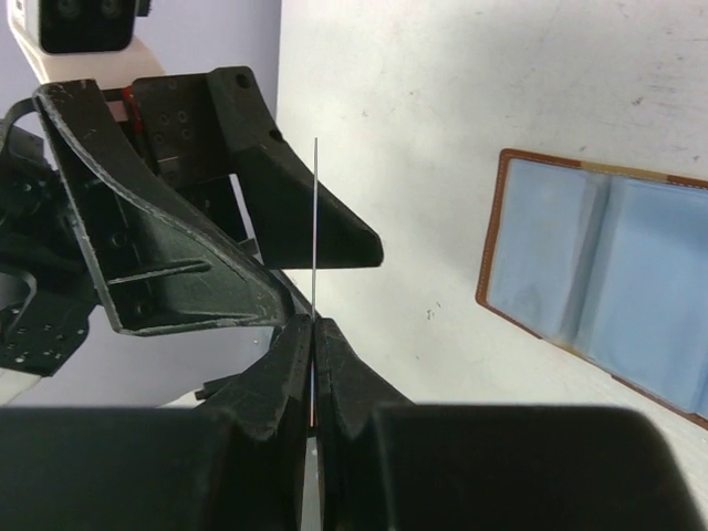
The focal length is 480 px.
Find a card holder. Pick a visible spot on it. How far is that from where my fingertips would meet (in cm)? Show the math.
Where the fingertips would meet: at (311, 323), depth ≈ 14.9 cm
Card holder: at (639, 259), depth ≈ 22.3 cm
Ahead = object depth - fingertip depth = 22.3 - 14.9 = 7.4 cm
Right of the fingertips ≈ 15.2 cm
Down from the fingertips ≈ -2.1 cm
Straight-line distance = sqrt(ahead^2 + right^2 + down^2) = sqrt(7.4^2 + 15.2^2 + (-2.1)^2) = 17.0 cm
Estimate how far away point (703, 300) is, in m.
0.20
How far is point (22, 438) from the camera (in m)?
0.03
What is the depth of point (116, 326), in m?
0.20
